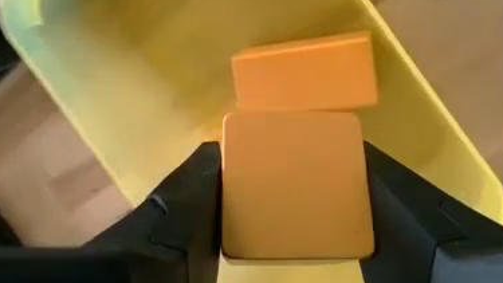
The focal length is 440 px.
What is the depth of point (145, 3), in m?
0.23
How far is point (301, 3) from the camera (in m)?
0.21
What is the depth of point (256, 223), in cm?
8.7
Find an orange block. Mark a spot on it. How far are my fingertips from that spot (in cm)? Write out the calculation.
Where the fingertips would meet: at (287, 165), depth ≈ 11.0 cm
Orange block: at (297, 183), depth ≈ 9.0 cm
Ahead = object depth - fingertip depth = 9.0 - 11.0 = -2.0 cm
Right of the fingertips ≈ 0.0 cm
Down from the fingertips ≈ 0.0 cm
Distance = √(ahead² + right² + down²) = √((-2.0)² + 0.0² + 0.0²) = 2.0 cm
